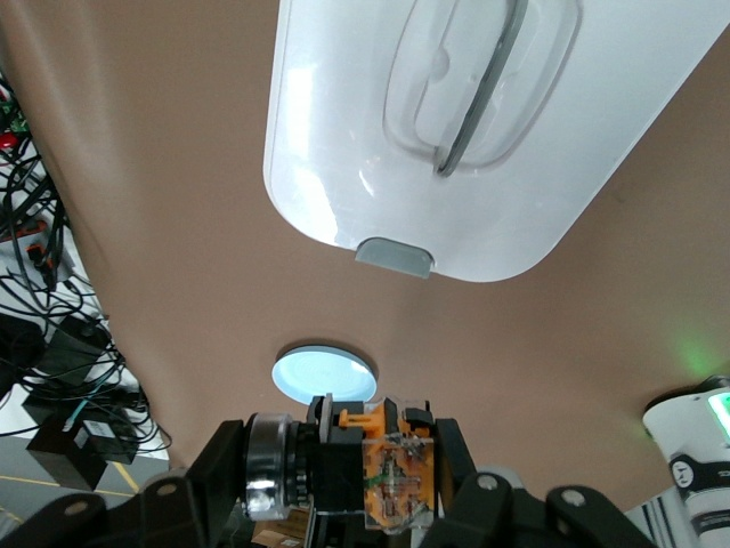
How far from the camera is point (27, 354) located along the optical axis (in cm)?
80.8

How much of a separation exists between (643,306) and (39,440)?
113.3 centimetres

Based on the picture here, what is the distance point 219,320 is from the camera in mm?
705

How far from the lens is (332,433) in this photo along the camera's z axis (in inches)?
5.64

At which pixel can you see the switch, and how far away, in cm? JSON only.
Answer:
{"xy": [372, 464], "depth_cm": 14.0}

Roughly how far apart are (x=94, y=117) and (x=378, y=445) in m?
0.50

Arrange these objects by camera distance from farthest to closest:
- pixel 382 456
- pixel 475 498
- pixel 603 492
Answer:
pixel 603 492, pixel 382 456, pixel 475 498

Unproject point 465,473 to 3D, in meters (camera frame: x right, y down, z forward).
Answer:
(0.026, 0.053, 0.118)

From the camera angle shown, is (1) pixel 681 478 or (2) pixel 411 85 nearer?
(2) pixel 411 85

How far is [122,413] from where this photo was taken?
3.103 ft

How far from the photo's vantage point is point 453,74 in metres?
0.27

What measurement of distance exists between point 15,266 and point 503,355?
28.57 inches

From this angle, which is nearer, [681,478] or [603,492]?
[681,478]

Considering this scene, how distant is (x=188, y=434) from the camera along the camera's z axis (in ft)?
3.36

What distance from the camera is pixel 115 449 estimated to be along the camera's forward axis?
1.03m

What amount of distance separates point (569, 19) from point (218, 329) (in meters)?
0.64

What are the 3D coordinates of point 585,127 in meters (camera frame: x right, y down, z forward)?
(0.141, -0.096, 0.284)

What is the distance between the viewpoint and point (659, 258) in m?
0.53
